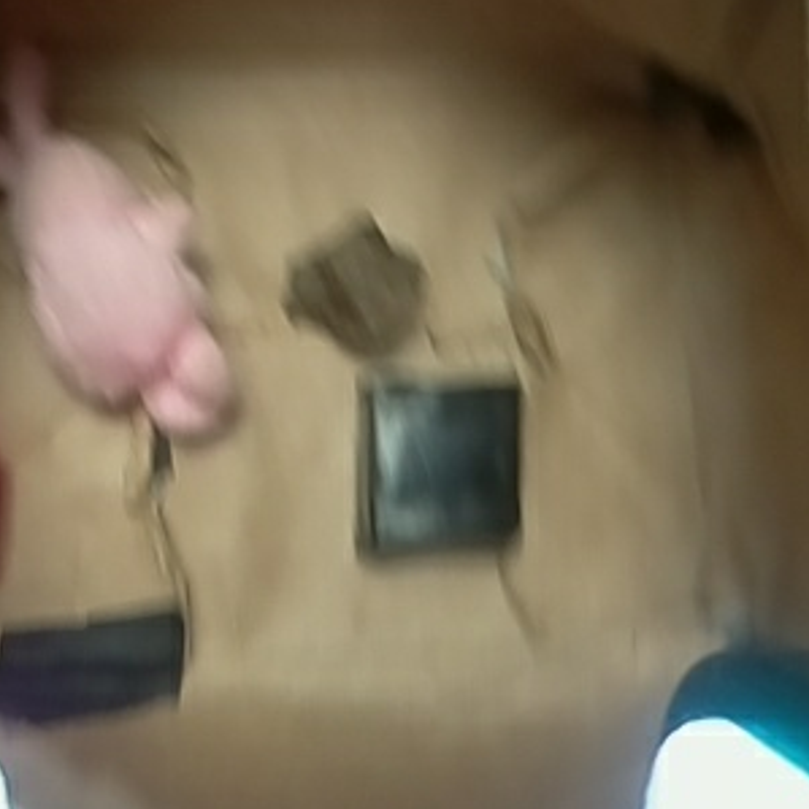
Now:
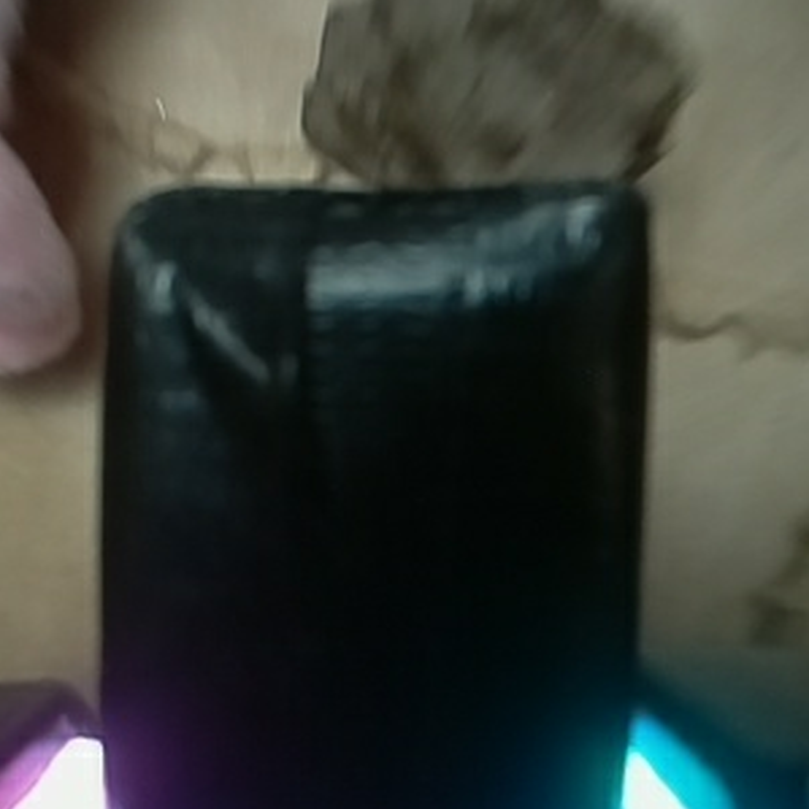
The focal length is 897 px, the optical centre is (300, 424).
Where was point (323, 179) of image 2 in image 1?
[295, 327]
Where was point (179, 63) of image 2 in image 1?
[225, 295]
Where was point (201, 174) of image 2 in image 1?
[243, 332]
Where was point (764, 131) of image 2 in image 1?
[450, 269]
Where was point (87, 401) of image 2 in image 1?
[224, 440]
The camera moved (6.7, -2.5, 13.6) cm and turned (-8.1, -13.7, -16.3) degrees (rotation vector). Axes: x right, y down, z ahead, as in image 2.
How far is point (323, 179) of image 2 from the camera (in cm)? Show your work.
Same point in image 1: (295, 327)
Lens distortion: small
Without the rotation = (295, 327) rotated by (8.1, 13.7, 16.3) degrees = (562, 226)
Parallax in x = 562 - 323 = 239 px
Pixels from centre = 562 - 300 = 262 px
Depth = (focal length * move right - pixels from centre * move ahead) / parallax = (897 * 6.7 - 262 * 13.6) / 239 = (6009.9 - 3563.2) / 239 = 2446.7 / 239 = 10.2 cm
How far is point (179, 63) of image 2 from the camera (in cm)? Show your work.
Same point in image 1: (225, 295)
Lens distortion: small
Without the rotation = (225, 295) rotated by (8.1, 13.7, 16.3) degrees = (499, 175)
Parallax in x = 499 - 179 = 320 px
Pixels from centre = 499 - 300 = 199 px
Depth = (focal length * move right - pixels from centre * move ahead) / parallax = (897 * 6.7 - 199 * 13.6) / 320 = (6009.9 - 2706.4) / 320 = 3303.5 / 320 = 10.3 cm
